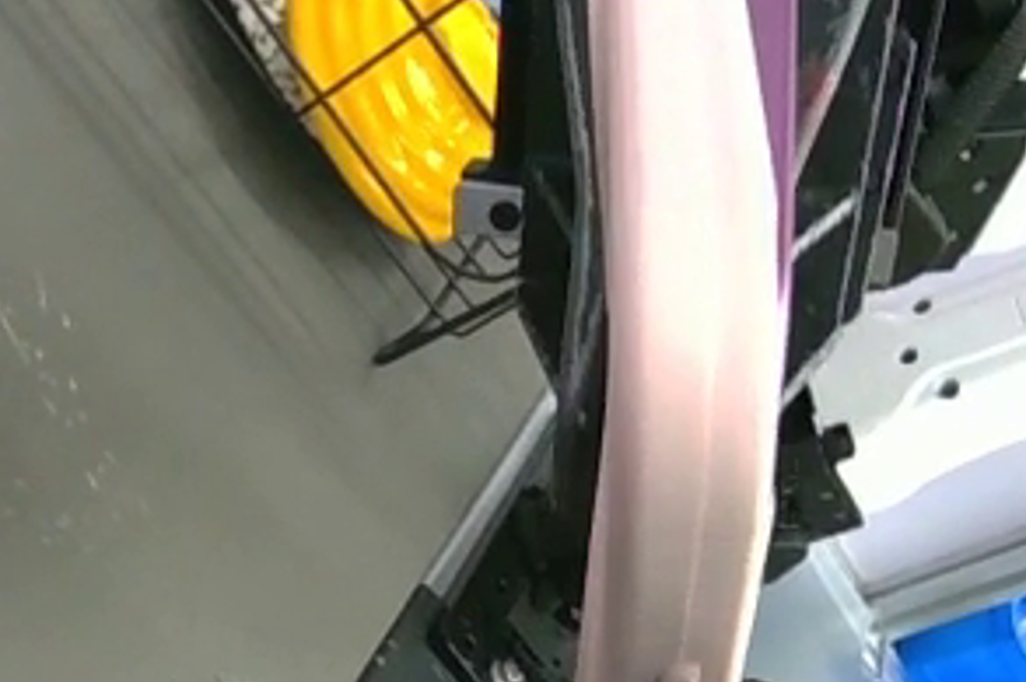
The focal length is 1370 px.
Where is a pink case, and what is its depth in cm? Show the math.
Position in the image: (684, 155)
Opposite edges: (600, 486), (772, 491)
Span in the image = √((772 - 600)² + (491 - 486)²) = 172 px
Real span ≈ 1.4 cm
Depth = focal length × real span / span in the image = 1370 × 1.4 / 172 = 11.2 cm
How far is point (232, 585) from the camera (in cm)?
45.6
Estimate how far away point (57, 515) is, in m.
0.408
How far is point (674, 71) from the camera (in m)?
0.115
